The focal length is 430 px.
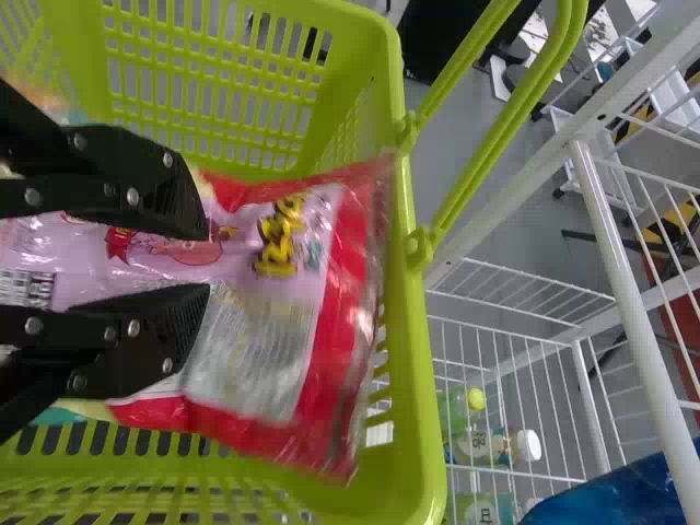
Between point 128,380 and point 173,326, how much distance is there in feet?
0.082

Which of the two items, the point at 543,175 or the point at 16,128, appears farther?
the point at 543,175

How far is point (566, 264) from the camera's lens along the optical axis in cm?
171.3

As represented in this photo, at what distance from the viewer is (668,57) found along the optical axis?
240 millimetres

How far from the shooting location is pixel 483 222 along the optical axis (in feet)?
1.250

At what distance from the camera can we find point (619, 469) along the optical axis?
298 millimetres

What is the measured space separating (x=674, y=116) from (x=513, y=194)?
5.595ft

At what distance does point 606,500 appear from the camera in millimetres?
300

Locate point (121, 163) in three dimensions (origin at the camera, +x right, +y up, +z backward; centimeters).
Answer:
(-6.8, 2.8, -12.5)

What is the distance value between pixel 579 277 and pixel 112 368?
1.850 meters

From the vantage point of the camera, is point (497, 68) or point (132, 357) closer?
point (132, 357)

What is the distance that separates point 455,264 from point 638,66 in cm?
25.0

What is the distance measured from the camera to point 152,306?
0.142 metres

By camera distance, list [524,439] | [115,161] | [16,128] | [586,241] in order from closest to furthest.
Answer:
1. [16,128]
2. [115,161]
3. [524,439]
4. [586,241]

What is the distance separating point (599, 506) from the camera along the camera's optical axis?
0.306 meters

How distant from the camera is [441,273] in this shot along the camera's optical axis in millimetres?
452

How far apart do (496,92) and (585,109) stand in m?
2.132

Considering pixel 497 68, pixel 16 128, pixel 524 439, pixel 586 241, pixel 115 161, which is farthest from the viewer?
pixel 497 68

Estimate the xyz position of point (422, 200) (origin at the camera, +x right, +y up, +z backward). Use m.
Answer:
(0.260, 0.228, -1.657)

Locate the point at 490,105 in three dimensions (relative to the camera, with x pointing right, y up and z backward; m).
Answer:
(0.679, 0.776, -2.150)

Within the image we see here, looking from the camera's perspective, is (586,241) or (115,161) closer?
(115,161)

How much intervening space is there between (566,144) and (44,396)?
318 millimetres

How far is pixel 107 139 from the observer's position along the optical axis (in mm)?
120
